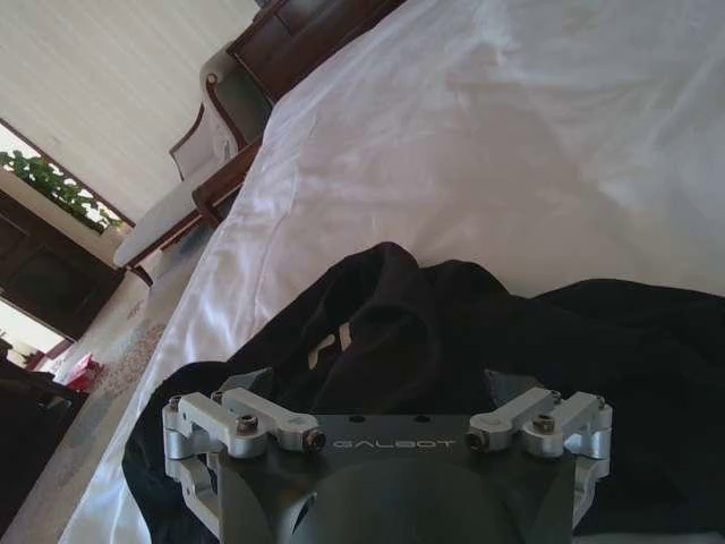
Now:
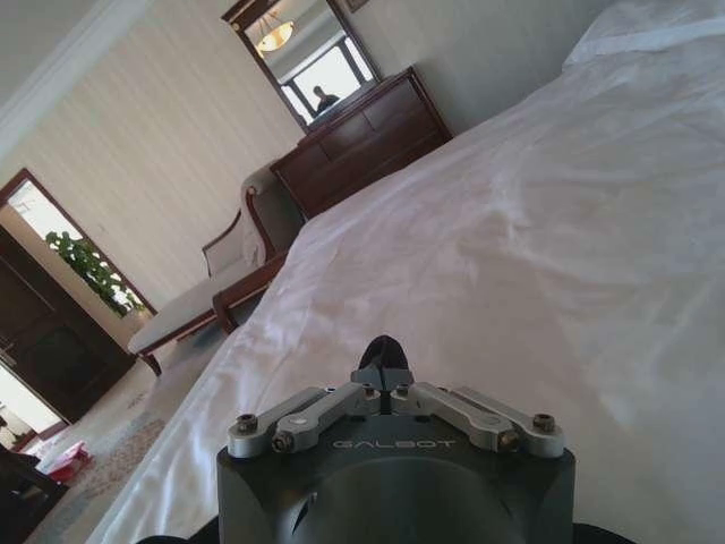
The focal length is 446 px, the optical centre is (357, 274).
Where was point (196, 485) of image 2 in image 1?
[216, 341]
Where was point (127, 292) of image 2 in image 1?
[100, 209]
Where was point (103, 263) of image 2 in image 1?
[67, 180]
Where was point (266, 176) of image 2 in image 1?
[225, 60]
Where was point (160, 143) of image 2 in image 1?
[98, 34]
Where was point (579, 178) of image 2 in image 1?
out of view
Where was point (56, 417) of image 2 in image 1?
[58, 337]
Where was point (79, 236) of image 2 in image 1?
[35, 153]
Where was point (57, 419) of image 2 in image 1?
[60, 339]
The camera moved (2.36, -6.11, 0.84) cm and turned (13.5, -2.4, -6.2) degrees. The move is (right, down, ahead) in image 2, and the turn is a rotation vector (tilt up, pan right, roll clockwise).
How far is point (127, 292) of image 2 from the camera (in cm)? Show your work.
In image 1: (100, 209)
Lens distortion: small
Corrected for the turn = (100, 209) rotated by (-13.5, 2.4, 6.2) degrees = (130, 289)
Disparity in x = 130 - 127 = 3 px, too small to triangulate
Depth by eye ≈ 455.7 cm
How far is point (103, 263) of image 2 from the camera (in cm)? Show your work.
In image 1: (67, 180)
Lens distortion: small
Corrected for the turn = (67, 180) rotated by (-13.5, 2.4, 6.2) degrees = (106, 259)
Disparity in y = 259 - 263 = -4 px, too small to triangulate
Depth by eye ≈ 435.5 cm
